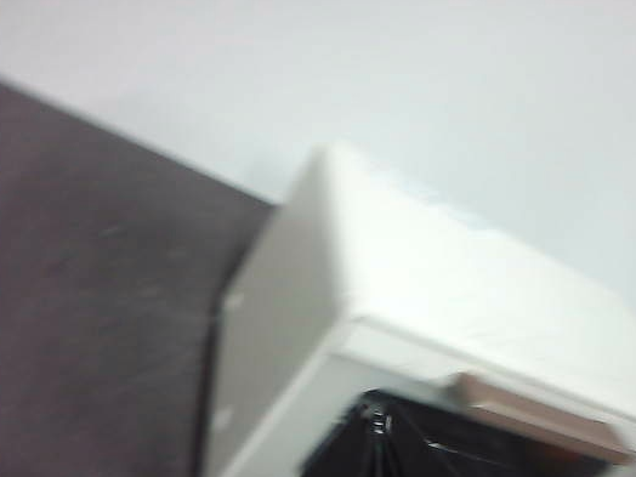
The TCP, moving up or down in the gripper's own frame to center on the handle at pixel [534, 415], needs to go 10.3 cm down.
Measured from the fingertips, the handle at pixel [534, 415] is 20.7 cm away.
